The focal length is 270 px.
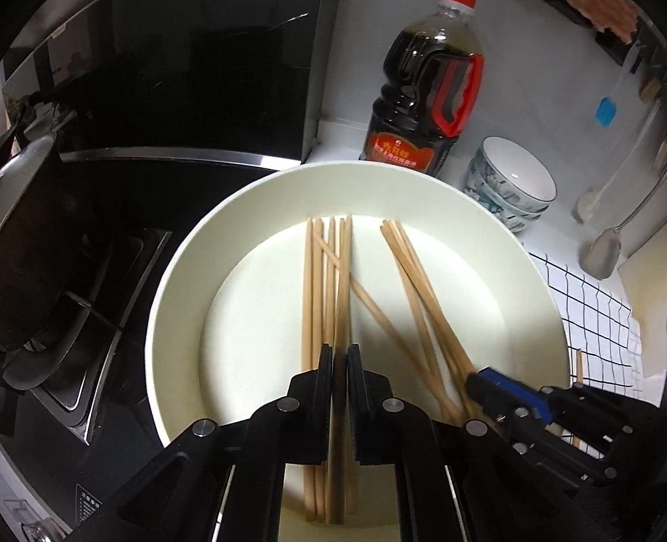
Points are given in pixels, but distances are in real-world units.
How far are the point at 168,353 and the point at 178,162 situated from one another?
303 millimetres

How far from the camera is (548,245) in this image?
13.40 inches

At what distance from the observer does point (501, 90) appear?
9.57 inches

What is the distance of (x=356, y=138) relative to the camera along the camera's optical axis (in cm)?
35.0

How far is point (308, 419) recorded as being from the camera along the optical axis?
70 mm

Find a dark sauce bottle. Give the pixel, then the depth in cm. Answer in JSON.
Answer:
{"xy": [427, 90], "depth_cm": 20.4}

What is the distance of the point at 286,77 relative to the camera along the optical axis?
23.0 centimetres

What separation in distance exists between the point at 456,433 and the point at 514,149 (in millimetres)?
367

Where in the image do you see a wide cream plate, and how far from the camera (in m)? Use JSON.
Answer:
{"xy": [184, 271], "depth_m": 0.151}

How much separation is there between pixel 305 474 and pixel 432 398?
0.10 metres

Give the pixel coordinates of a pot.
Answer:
(17, 236)

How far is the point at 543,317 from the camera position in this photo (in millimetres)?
177

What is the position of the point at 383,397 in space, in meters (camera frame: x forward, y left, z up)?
(0.081, -0.016, -0.041)

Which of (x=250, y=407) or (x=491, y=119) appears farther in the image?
(x=491, y=119)

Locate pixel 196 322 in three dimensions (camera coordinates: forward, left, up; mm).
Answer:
(171, 96, -35)

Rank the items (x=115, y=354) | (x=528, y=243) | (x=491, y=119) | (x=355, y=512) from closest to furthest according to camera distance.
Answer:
(x=355, y=512)
(x=115, y=354)
(x=491, y=119)
(x=528, y=243)

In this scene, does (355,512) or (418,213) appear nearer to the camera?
(355,512)

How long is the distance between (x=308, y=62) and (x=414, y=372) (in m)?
0.30

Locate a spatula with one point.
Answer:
(602, 254)

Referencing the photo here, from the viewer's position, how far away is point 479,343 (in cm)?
20.4

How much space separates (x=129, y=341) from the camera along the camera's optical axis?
0.605 ft
